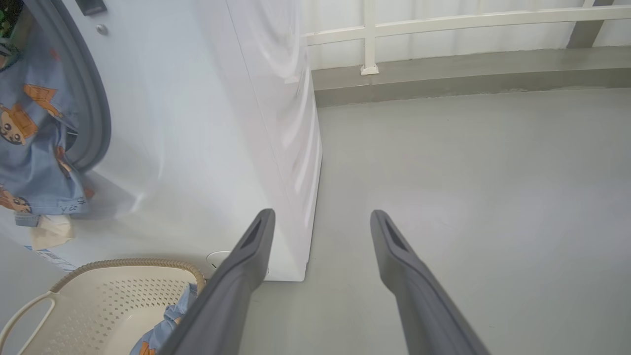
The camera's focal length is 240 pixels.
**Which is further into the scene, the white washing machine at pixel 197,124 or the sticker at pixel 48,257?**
sticker

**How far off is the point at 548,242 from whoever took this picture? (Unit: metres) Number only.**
0.460

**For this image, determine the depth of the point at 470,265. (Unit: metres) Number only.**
0.454

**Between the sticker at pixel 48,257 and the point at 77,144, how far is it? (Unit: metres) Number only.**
0.411

